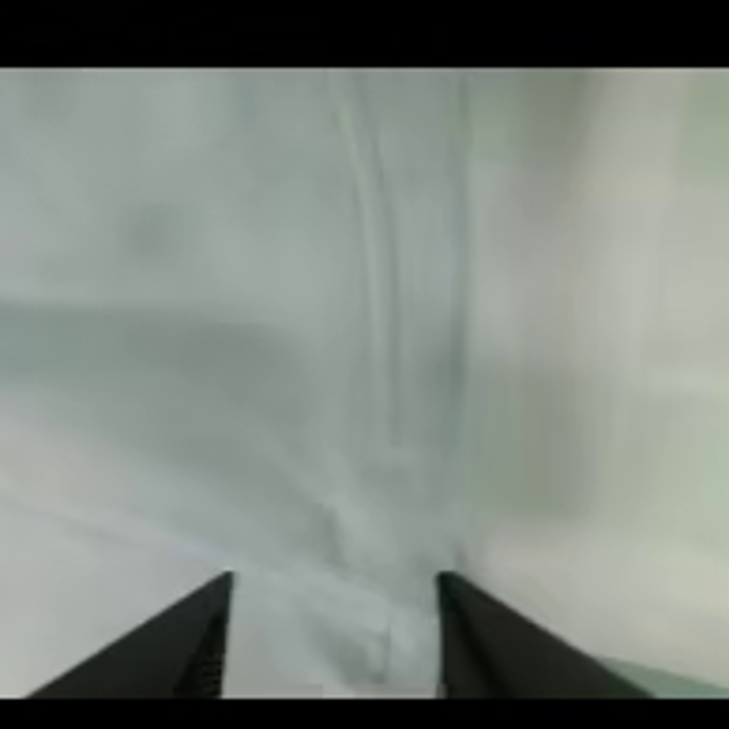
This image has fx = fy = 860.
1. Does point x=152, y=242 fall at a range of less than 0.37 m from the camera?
Yes.
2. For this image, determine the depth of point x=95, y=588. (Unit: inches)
The camera is 11.8 in from point x=95, y=588.
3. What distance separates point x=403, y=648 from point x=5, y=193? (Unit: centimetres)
Roughly 17.0 cm.
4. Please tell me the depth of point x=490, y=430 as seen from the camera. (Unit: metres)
Roughly 0.203 m.
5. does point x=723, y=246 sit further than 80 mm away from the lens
Yes.
